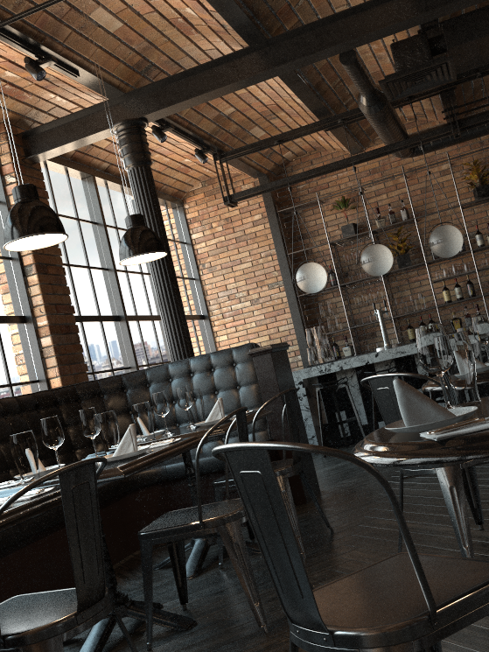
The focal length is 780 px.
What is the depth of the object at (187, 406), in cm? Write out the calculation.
Opposite edges: (189, 386), (192, 429)
Real size ≈ 25.8 cm
Size in pixels = √((192 - 189)² + (429 - 386)²) = 43 px
Distance from the camera = focal length · real size / size in pixels = 780 · 25.8 / 43 = 468.0 cm
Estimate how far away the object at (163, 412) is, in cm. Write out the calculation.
Opposite edges: (158, 391), (170, 437)
Real size ≈ 26.8 cm
Size in pixels = √((170 - 158)² + (437 - 391)²) = 48 px
Distance from the camera = focal length · real size / size in pixels = 780 · 26.8 / 48 = 435.5 cm
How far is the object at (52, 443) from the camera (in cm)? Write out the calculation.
Opposite edges: (53, 415), (58, 466)
Real size ≈ 21.6 cm
Size in pixels = √((58 - 53)² + (466 - 415)²) = 51 px
Distance from the camera = focal length · real size / size in pixels = 780 · 21.6 / 51 = 330.4 cm
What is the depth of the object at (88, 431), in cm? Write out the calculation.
Opposite edges: (88, 408), (97, 455)
Real size ≈ 22.1 cm
Size in pixels = √((97 - 88)² + (455 - 408)²) = 48 px
Distance from the camera = focal length · real size / size in pixels = 780 · 22.1 / 48 = 359.1 cm
